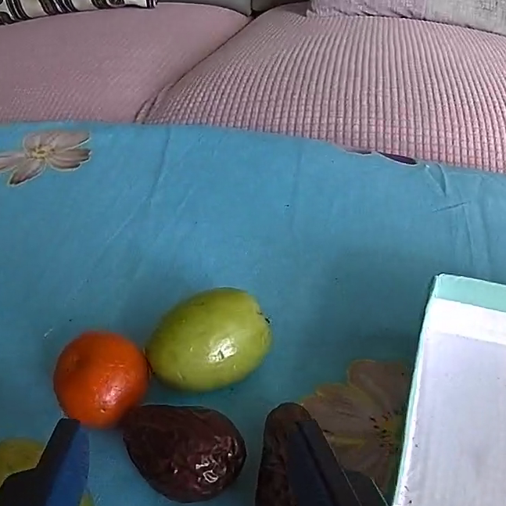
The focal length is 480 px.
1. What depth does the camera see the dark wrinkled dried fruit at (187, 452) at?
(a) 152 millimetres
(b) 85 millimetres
(a) 152 millimetres
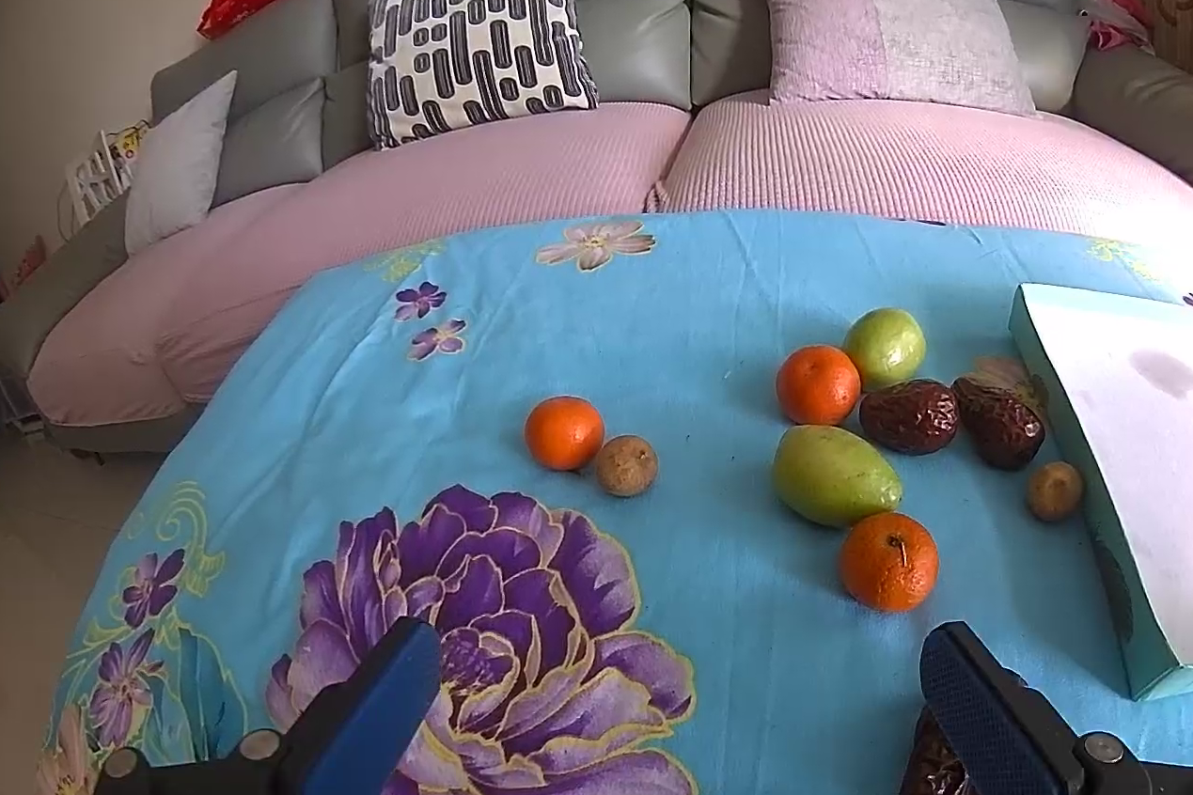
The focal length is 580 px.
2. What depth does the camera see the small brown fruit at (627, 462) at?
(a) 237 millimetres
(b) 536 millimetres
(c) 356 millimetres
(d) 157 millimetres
(a) 237 millimetres
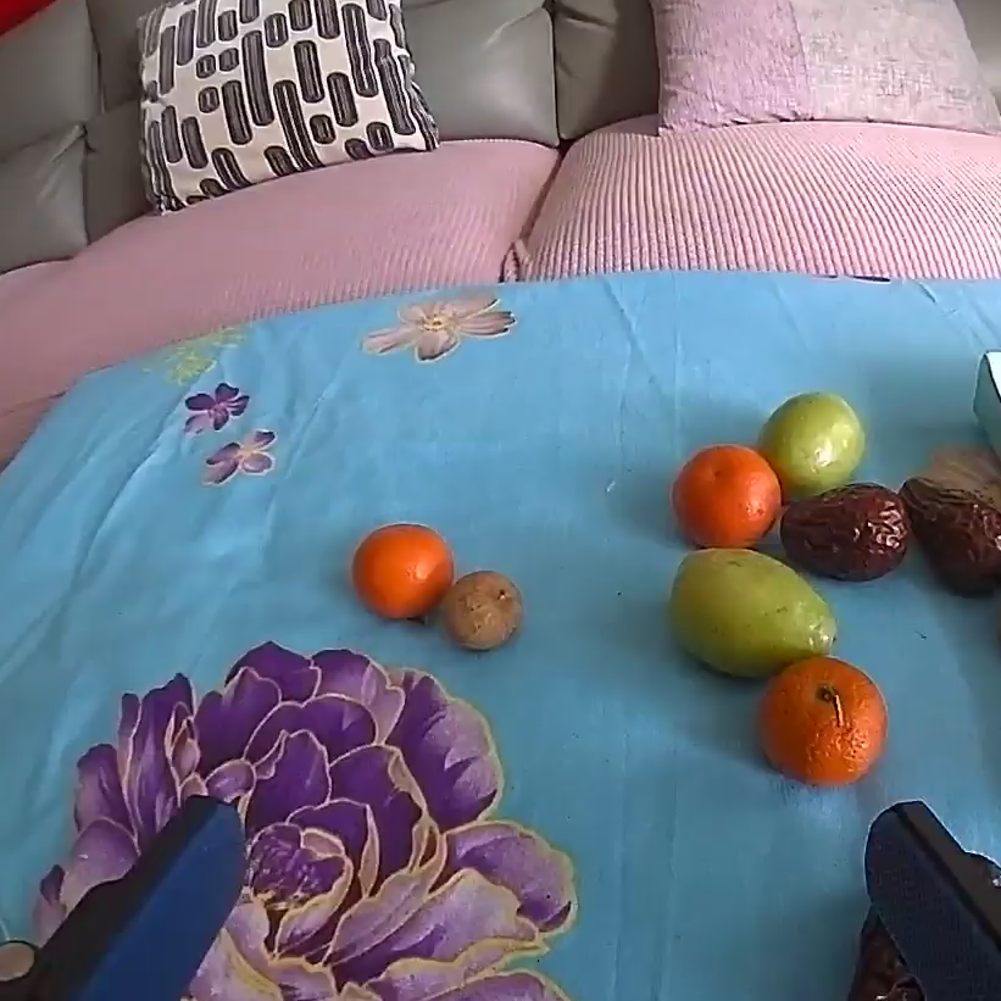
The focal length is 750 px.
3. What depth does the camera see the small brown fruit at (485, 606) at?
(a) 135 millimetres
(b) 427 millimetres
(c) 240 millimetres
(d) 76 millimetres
(c) 240 millimetres
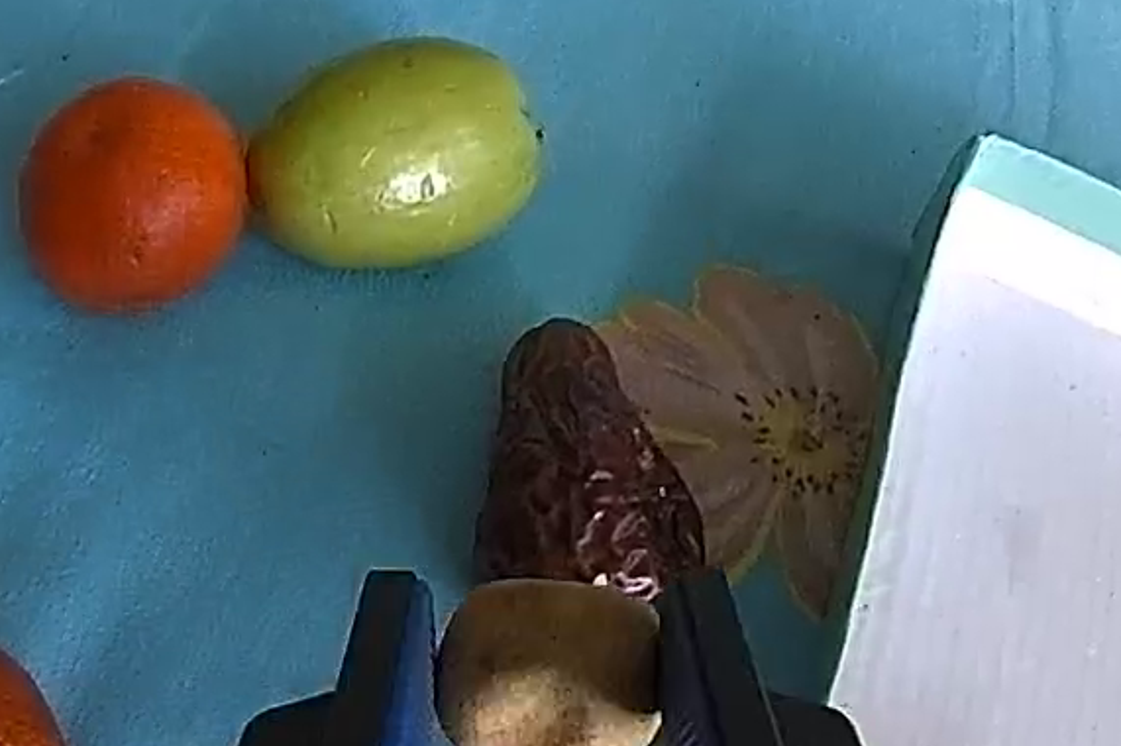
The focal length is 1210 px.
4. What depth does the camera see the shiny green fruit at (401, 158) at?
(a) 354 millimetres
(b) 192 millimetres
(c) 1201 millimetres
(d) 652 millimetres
(b) 192 millimetres
